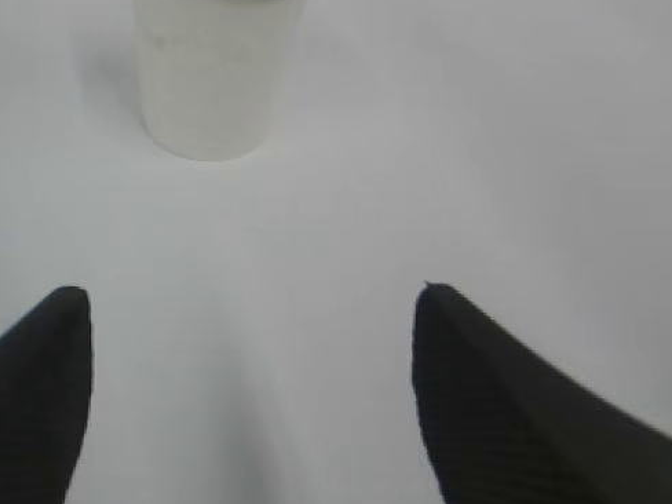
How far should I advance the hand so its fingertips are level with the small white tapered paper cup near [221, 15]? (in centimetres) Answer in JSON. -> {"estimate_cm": 11.8}
